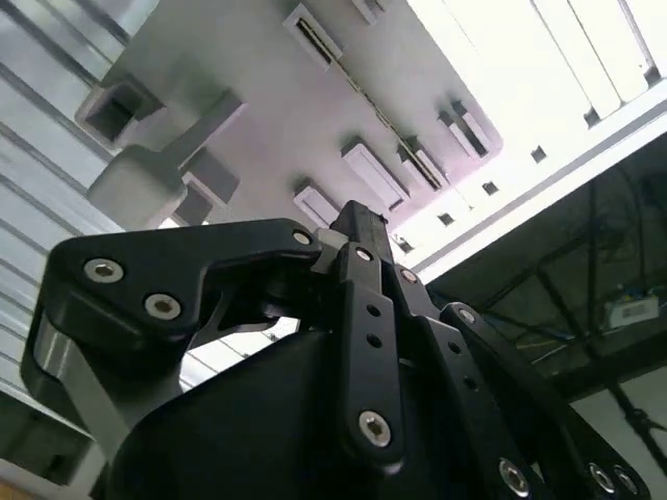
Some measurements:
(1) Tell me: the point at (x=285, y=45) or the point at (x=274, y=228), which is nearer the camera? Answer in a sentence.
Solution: The nearer to the camera, of the point at (x=285, y=45) and the point at (x=274, y=228), is the point at (x=274, y=228).
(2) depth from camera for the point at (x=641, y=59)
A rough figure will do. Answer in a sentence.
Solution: The distance from the camera to the point at (x=641, y=59) comes out to 0.26 meters.
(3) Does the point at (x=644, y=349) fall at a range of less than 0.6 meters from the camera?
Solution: no
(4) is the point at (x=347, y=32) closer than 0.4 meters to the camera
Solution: yes
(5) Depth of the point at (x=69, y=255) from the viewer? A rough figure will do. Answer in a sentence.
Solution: The z-distance from the camera to the point at (x=69, y=255) is 0.07 meters.
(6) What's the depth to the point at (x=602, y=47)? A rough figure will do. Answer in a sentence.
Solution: Along the camera's viewing axis, the point at (x=602, y=47) is 0.26 meters out.
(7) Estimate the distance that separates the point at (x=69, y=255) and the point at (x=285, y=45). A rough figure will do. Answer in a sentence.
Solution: The 3D distance between the point at (x=69, y=255) and the point at (x=285, y=45) comes to 0.23 meters.
